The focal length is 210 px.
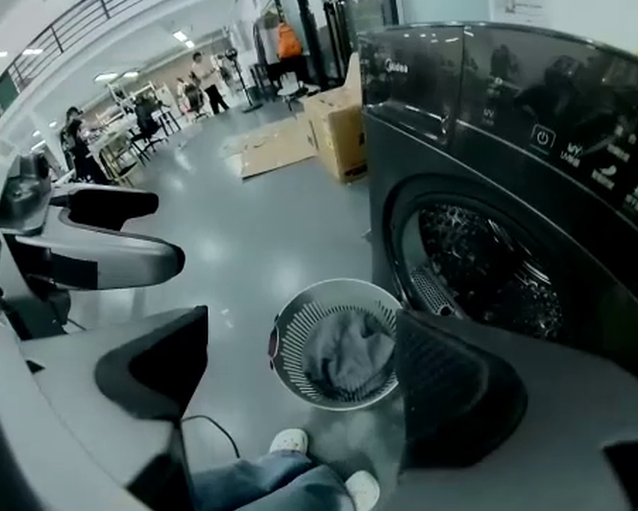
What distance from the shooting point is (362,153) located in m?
1.183

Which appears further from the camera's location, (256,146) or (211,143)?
(211,143)

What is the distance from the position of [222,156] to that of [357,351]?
223.3 cm

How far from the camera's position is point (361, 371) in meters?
0.591

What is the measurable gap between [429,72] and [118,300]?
1.754 m

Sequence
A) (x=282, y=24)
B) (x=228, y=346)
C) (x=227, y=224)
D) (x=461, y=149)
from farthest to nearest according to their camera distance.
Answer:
1. (x=282, y=24)
2. (x=227, y=224)
3. (x=228, y=346)
4. (x=461, y=149)

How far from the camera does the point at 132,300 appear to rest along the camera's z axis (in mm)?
1060

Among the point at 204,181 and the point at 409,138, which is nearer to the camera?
the point at 409,138

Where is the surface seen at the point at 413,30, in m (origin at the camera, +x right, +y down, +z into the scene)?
(0.108, -0.227, 0.138)

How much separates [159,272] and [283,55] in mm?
2975

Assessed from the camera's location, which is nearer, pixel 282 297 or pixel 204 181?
pixel 282 297

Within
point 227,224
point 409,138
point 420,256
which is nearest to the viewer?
point 409,138

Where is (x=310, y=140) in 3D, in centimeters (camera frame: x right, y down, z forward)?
(-6.7, -104.1, 176.2)

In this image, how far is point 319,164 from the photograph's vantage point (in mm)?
1502

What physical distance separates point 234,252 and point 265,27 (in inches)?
125.03

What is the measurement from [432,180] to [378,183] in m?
0.160

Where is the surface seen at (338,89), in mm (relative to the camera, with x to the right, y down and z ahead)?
(158, -1122, 1189)

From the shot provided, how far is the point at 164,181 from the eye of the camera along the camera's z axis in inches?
78.17

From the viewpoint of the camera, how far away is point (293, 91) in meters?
2.482

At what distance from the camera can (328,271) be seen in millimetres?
977

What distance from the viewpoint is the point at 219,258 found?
114.2 cm

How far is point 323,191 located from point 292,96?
230.7 cm

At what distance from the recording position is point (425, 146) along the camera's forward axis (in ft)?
0.751
